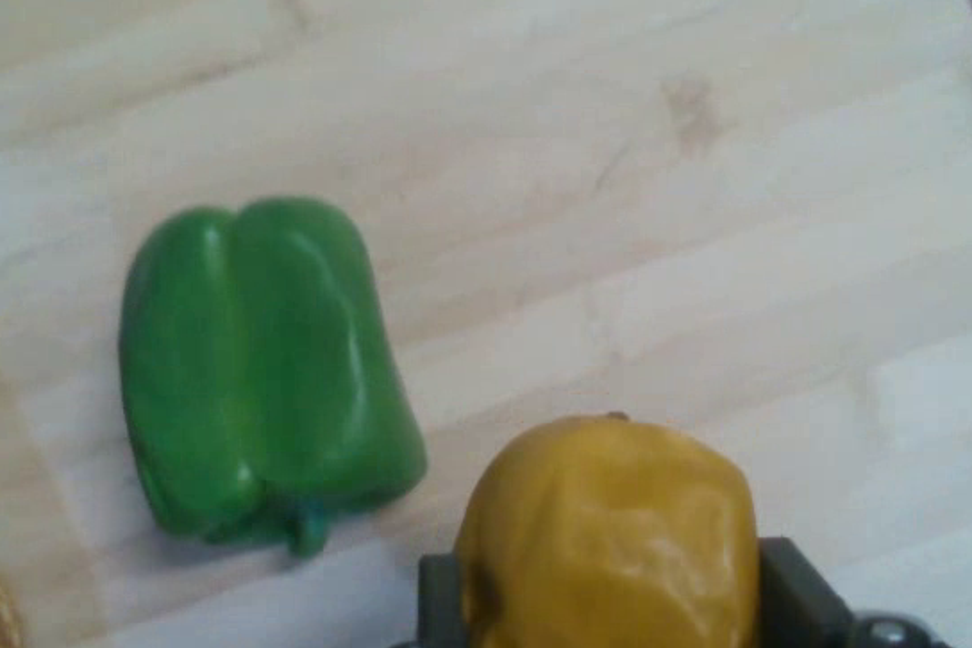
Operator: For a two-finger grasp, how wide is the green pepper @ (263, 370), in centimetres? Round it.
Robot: 6 cm
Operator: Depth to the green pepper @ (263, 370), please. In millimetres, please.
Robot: 244 mm
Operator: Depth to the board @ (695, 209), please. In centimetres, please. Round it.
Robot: 29 cm
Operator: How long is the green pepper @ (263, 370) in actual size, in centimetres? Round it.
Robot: 9 cm
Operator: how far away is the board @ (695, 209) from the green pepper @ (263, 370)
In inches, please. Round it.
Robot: 5 in
